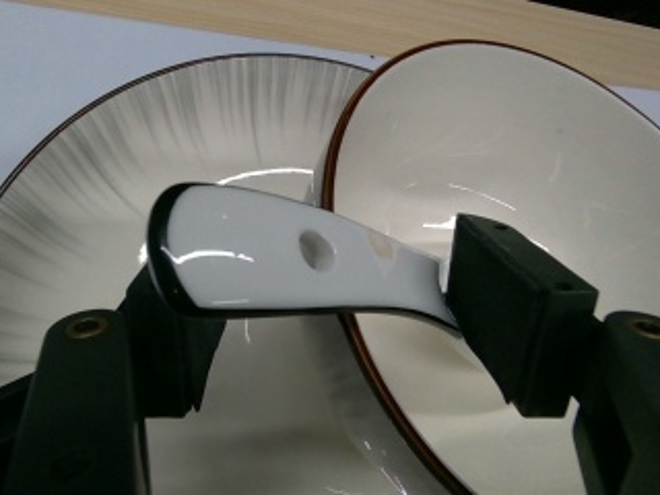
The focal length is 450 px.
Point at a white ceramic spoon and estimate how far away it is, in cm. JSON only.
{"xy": [256, 254], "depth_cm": 5.3}
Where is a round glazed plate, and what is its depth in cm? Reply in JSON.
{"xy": [481, 133], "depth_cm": 12.9}
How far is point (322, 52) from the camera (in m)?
0.20
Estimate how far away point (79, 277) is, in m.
0.12
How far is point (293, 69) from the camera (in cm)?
15.0
